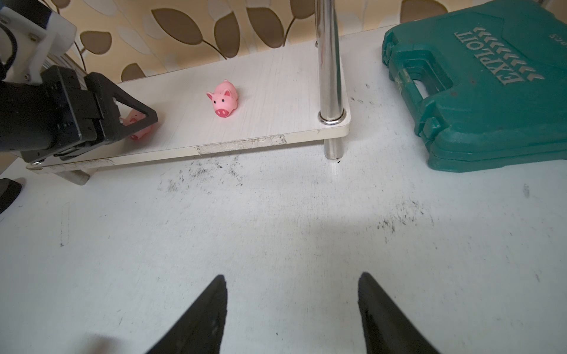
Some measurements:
Is the claw hovering to the right of the green tool case near <485, 55>?
Answer:
No
The gripper should line up with the rounded pink toy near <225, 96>; which way should it move sideways?
Answer:
Left
